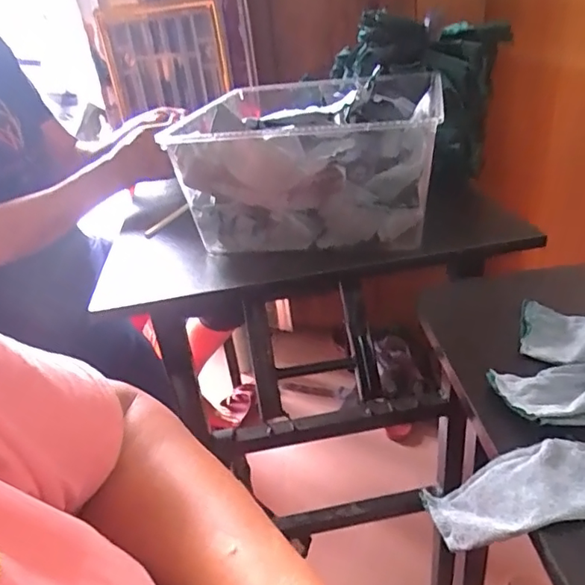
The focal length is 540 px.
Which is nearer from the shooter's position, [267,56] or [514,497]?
[514,497]

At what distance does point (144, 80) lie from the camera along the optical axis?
1.461 m

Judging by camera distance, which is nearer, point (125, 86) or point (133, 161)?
point (133, 161)

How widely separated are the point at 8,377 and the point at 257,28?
1.254m

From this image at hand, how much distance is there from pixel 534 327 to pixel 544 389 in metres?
0.081

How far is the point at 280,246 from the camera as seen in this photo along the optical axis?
2.032ft

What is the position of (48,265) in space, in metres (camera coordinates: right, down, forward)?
(-0.459, -0.051, 1.012)

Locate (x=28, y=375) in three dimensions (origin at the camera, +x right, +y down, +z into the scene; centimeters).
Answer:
(-13.2, 4.2, 27.0)

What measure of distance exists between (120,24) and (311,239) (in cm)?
114.1

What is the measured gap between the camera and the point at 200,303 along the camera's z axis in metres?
0.567

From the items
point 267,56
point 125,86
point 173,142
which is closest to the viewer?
point 173,142

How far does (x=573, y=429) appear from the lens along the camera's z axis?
343 millimetres

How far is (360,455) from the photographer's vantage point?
1.390 m

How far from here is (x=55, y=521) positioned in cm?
22.3

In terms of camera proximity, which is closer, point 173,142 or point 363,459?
point 173,142

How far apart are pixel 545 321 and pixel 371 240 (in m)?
0.220

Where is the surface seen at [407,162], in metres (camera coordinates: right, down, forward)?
(0.133, -0.151, 0.623)

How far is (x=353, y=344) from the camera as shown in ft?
2.323

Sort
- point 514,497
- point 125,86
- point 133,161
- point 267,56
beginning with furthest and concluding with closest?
point 125,86, point 267,56, point 133,161, point 514,497

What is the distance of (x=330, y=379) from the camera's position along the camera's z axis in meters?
1.578

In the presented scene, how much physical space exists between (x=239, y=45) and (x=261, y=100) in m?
0.610

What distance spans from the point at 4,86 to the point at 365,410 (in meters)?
0.766

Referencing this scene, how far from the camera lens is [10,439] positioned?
244 mm
